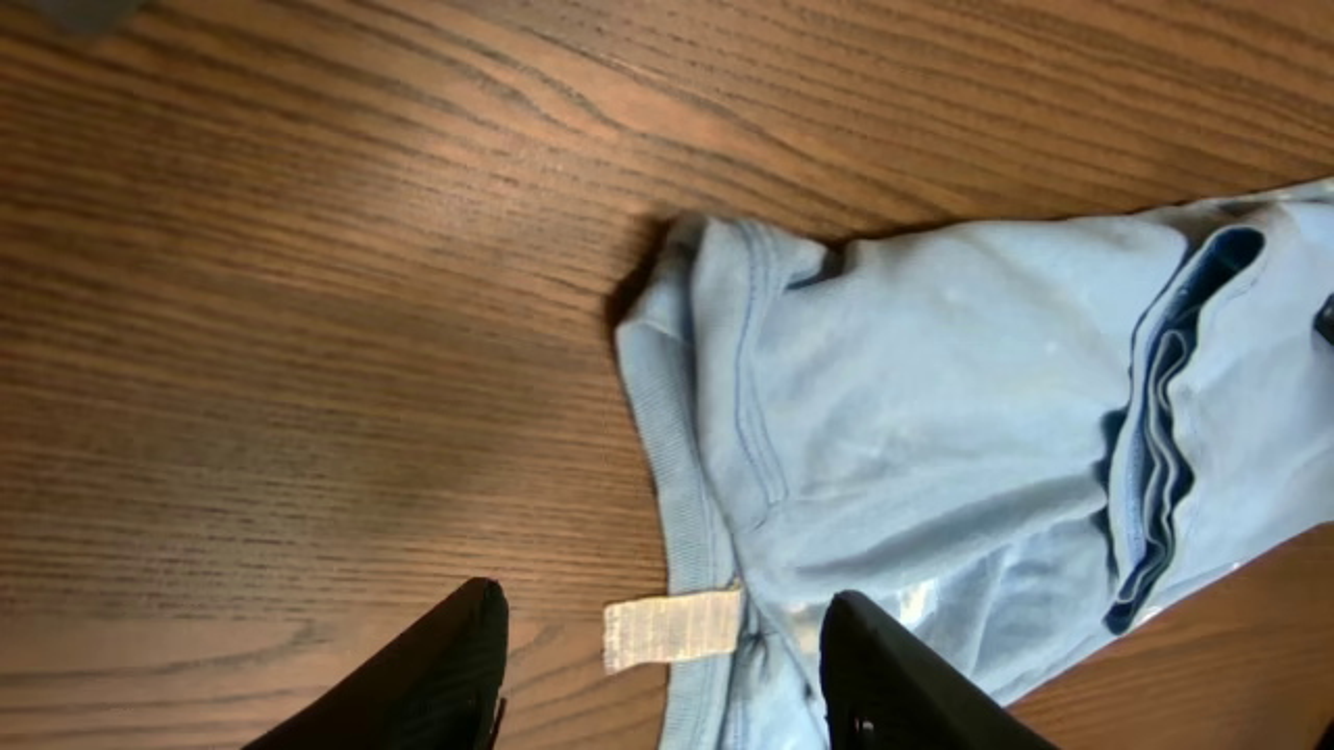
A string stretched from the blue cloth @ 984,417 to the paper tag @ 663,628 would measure fourteen centimetres.
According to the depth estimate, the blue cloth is twenty-five centimetres from the camera.
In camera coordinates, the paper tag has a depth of twenty-three centimetres.
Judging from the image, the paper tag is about five centimetres long.
